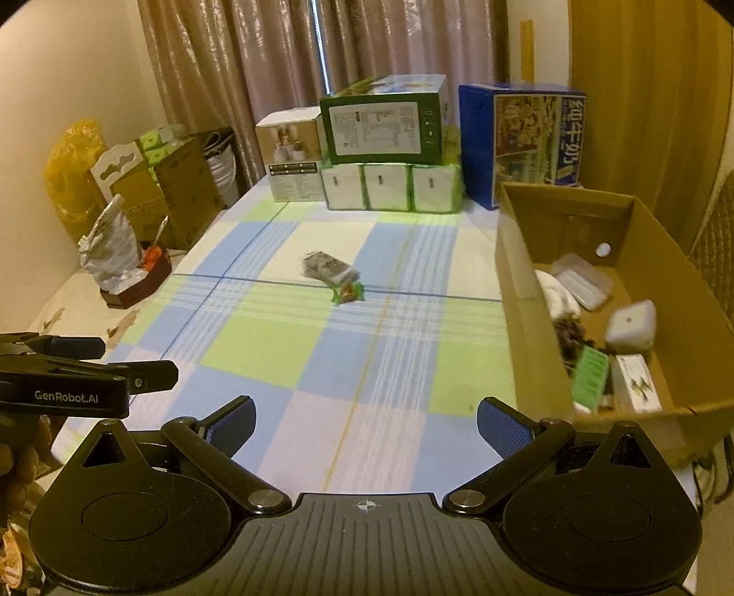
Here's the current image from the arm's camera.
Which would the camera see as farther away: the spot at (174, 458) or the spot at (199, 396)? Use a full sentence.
Of the spot at (174, 458) and the spot at (199, 396), the camera is farther from the spot at (199, 396).
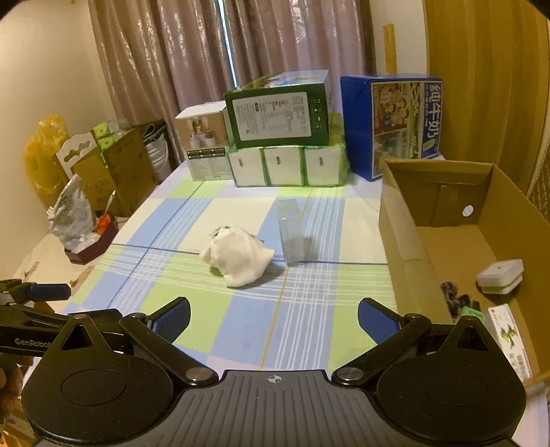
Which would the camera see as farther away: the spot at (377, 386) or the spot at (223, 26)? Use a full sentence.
Of the spot at (377, 386) and the spot at (223, 26), the camera is farther from the spot at (223, 26).
